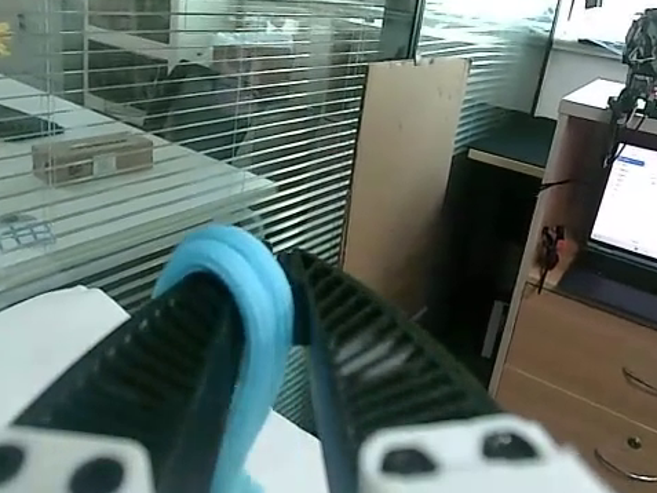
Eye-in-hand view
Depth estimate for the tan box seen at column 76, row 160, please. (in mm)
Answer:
804mm
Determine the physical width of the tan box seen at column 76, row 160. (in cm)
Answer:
5.5cm
